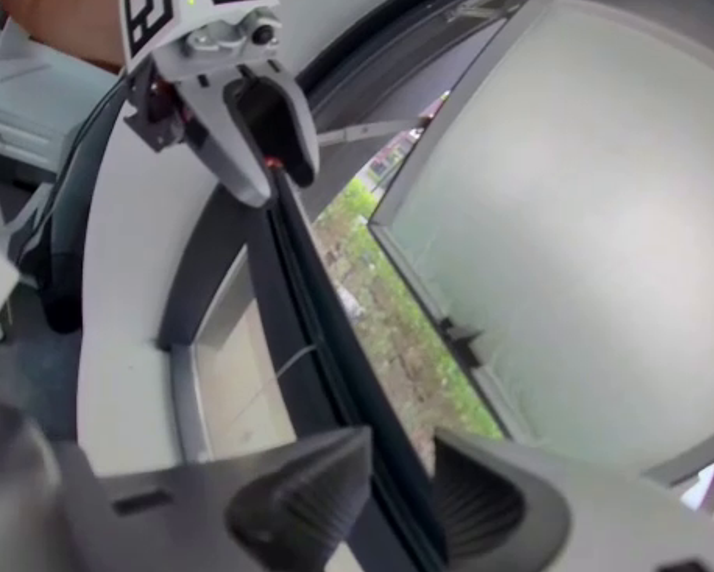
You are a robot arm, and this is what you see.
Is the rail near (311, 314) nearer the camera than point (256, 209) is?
Yes
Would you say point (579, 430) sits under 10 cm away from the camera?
No
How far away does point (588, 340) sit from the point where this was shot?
24.6 cm
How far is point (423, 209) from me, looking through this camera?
53.5 cm
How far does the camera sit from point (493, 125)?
38.6 cm
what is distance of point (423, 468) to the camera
12.1 cm
